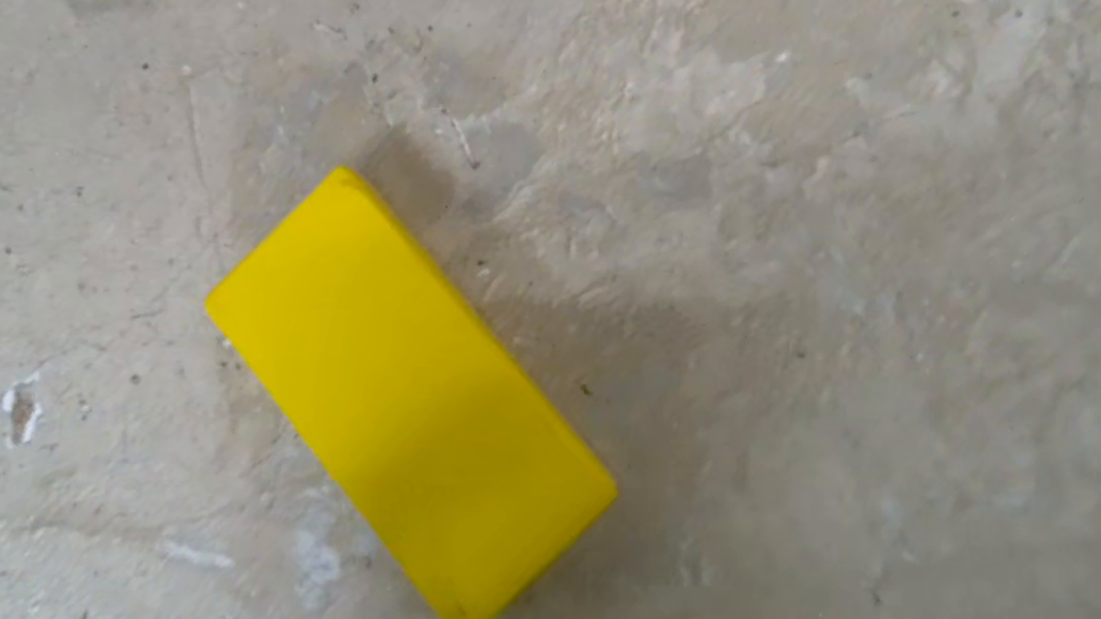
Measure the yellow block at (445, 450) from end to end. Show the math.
Real span ≈ 5.7 cm
Edges: (268, 236), (543, 568)
Apparent span = √((543 − 268)² + (568 − 236)²) = 431 px
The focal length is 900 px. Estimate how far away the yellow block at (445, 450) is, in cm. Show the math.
Distance from the camera = focal length × real span ÷ apparent span = 900 × 5.7 ÷ 431 = 11.9 cm
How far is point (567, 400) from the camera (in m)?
0.134
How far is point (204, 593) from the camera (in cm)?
13.7
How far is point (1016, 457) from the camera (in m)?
0.126
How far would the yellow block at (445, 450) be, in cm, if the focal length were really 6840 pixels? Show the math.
Distance from the camera = focal length × real span ÷ apparent span = 6840 × 5.7 ÷ 431 = 90.5 cm
